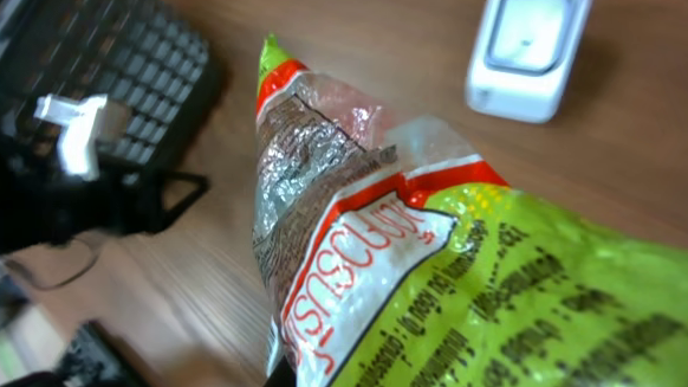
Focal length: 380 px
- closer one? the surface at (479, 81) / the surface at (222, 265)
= surface at (479, 81)
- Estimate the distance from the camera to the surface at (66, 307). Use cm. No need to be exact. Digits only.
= 63
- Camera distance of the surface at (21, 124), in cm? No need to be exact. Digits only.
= 42
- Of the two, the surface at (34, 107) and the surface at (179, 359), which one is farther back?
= surface at (179, 359)
